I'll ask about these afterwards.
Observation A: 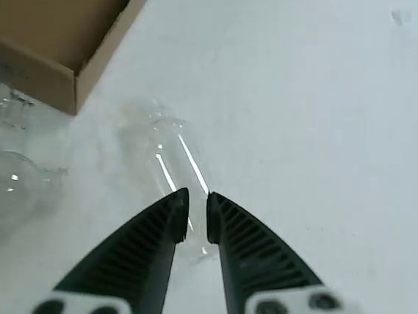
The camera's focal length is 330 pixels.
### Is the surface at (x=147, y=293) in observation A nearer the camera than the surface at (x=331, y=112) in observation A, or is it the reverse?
surface at (x=147, y=293) in observation A

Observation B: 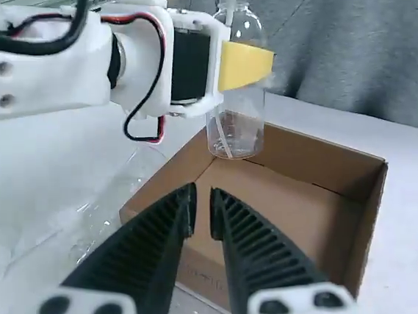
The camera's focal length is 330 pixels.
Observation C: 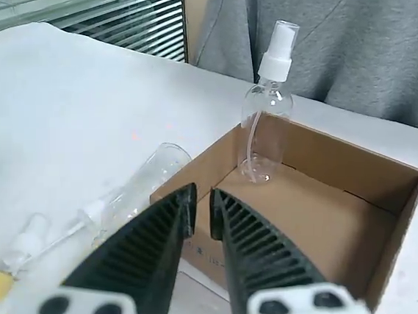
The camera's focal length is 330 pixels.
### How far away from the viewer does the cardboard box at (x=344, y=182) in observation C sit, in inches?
13.0

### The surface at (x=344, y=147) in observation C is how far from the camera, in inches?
12.0

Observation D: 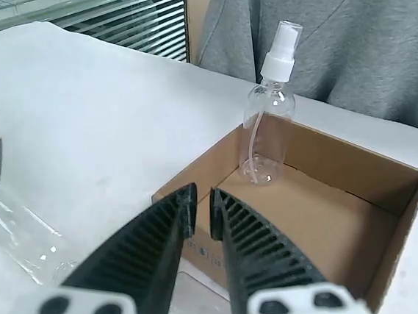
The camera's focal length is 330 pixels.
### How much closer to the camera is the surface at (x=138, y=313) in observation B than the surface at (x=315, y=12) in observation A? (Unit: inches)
11.8

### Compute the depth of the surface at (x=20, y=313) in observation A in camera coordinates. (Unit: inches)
2.8

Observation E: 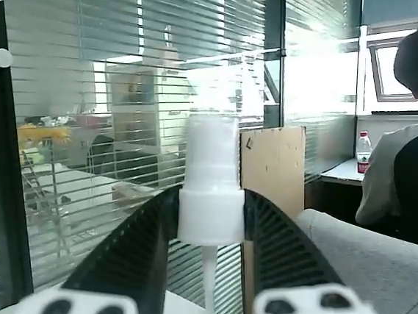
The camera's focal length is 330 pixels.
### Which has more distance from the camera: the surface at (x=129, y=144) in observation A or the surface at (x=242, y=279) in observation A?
surface at (x=129, y=144) in observation A

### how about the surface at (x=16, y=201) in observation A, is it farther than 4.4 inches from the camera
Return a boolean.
True

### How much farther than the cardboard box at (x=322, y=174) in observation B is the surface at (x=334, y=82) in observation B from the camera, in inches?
5.4

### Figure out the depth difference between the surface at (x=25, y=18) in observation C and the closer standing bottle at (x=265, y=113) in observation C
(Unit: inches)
19.0

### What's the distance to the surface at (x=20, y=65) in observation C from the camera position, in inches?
21.2

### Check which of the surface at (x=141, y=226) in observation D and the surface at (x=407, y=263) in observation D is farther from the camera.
surface at (x=407, y=263) in observation D

